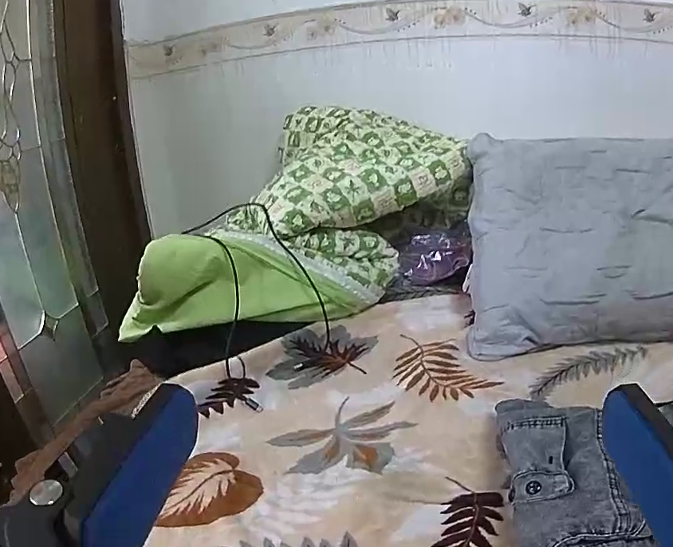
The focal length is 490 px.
From the camera's point of view, is the surface at (454, 334) more than 100 centimeters away?
Answer: no
Give the 3D distance separating the surface at (388, 26) and the surface at (142, 119). (Unit: cm) Round it.
Answer: 70
Work out whether the surface at (142, 119) or the surface at (388, 26) is the more distant one.
Answer: surface at (142, 119)
Depth to the surface at (607, 272), please. (Unit: cm) Round it.
Answer: 66
Which is the closer of the two, the surface at (22, 335) or the surface at (136, 244)?
Answer: surface at (22, 335)
what's the real distance the surface at (454, 334) to the surface at (190, 183)
(Unit: cm) Round it.
Answer: 89
